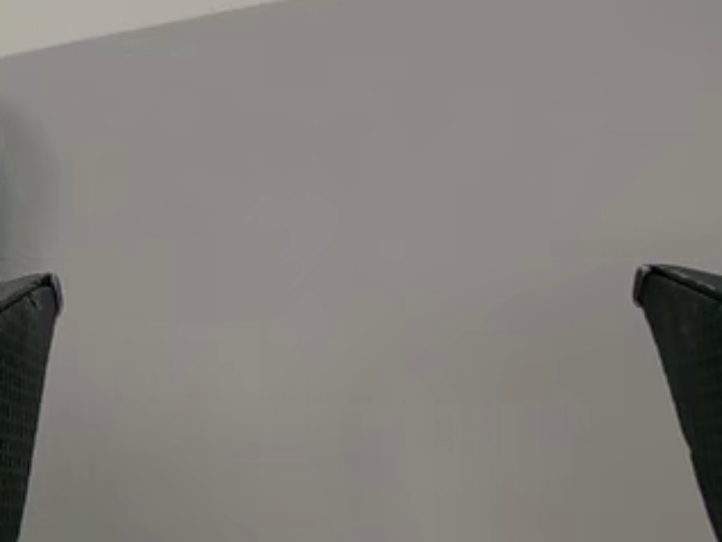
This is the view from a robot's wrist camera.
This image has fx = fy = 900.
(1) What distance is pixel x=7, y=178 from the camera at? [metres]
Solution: ~0.318 metres
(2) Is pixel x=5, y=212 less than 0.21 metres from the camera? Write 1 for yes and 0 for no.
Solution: 0
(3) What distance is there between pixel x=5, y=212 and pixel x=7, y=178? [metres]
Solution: ~0.018 metres
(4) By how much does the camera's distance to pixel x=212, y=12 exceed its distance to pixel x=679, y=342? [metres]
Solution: ~0.294 metres
